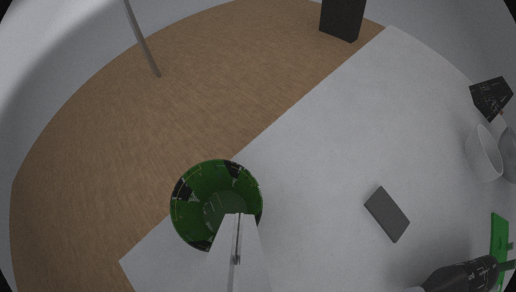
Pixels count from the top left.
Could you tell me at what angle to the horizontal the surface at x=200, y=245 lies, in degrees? 72°
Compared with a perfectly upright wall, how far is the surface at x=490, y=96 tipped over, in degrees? 34°
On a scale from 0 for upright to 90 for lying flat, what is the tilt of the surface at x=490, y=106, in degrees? 0°
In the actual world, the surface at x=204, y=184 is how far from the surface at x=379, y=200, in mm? 195 millimetres
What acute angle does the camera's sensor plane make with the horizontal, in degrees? 32°
